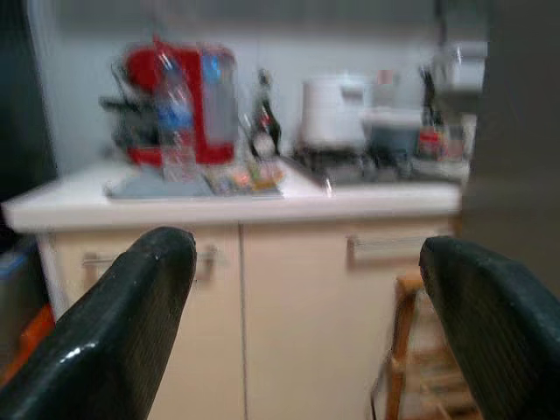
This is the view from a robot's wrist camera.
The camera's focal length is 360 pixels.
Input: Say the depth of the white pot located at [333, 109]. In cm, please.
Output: 85.7 cm
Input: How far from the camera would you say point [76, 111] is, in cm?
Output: 92.1 cm
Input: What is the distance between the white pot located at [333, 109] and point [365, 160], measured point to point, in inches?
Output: 5.7 in
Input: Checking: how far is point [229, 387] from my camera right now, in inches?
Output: 26.0 in
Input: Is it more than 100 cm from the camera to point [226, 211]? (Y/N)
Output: N
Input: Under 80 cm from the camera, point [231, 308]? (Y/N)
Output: Y
